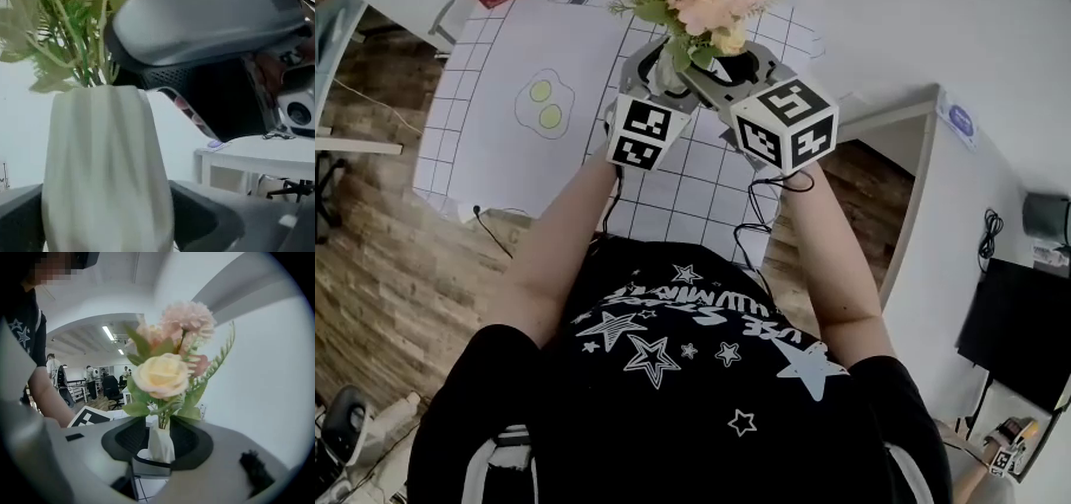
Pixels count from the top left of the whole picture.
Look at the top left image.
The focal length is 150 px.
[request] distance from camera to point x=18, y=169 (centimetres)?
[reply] 30.1
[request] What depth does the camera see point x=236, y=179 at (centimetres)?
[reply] 77.4
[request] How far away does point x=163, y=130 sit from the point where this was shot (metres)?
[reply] 0.671
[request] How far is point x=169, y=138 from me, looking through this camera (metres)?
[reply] 0.694
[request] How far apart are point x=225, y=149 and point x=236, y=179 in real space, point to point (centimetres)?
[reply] 16.8
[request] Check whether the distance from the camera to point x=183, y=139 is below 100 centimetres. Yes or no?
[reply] yes
